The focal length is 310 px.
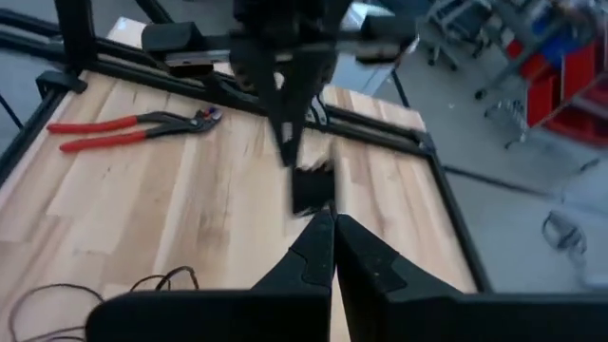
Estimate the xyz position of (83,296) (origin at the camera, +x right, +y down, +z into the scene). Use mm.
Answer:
(-240, 134, 328)

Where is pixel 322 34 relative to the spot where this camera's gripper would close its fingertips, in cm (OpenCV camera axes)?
(0.1, -11.0, 9.5)

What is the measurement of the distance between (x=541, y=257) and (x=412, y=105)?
4.597 feet

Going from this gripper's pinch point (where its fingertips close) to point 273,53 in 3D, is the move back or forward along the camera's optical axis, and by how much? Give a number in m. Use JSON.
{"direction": "forward", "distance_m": 0.091}

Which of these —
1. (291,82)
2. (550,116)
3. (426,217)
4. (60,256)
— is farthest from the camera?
(550,116)

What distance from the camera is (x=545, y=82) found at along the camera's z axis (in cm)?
264.7

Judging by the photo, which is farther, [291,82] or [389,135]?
[389,135]

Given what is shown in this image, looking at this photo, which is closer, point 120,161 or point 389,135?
point 120,161

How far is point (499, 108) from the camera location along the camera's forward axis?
3039 mm

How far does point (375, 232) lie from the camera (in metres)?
0.543

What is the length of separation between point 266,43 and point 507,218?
241.4 centimetres

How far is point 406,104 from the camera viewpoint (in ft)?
8.190

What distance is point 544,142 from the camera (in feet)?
10.310

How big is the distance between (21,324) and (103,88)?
0.355 metres

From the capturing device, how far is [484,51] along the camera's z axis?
3.942m

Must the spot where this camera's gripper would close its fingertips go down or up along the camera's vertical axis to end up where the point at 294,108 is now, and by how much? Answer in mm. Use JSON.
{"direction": "up", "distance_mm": 62}

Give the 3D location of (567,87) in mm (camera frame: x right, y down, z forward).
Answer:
(2103, -680, 2444)

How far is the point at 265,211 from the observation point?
48.1 centimetres

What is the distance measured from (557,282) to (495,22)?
9.387 feet

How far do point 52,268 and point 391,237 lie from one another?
482mm

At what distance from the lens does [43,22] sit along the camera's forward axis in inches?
19.98

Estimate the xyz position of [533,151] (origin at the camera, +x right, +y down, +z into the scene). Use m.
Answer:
(2.188, -0.202, 2.926)

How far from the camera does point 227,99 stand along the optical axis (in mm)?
574

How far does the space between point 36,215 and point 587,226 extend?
3.375 metres

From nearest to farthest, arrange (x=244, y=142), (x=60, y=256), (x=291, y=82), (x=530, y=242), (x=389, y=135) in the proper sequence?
(x=291, y=82) → (x=60, y=256) → (x=244, y=142) → (x=389, y=135) → (x=530, y=242)

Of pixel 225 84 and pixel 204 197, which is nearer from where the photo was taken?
pixel 204 197

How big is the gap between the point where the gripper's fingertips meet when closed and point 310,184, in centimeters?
9.7
